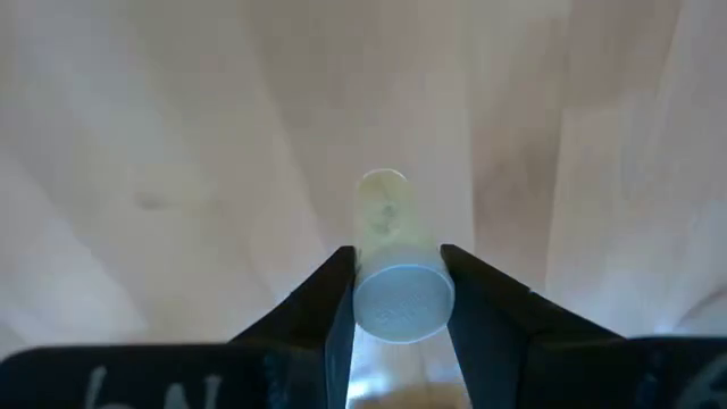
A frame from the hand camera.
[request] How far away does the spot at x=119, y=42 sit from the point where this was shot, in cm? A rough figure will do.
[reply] I'd say 16 cm.
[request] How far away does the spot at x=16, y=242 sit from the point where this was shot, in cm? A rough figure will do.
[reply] Looks like 22 cm.
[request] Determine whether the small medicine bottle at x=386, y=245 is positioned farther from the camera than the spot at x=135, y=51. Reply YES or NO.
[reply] NO.
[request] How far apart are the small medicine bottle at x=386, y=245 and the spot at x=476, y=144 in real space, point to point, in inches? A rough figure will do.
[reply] approx 5 in
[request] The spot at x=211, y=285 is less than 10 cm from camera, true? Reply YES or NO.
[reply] NO.
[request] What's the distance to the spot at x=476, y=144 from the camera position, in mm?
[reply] About 192 mm from the camera.
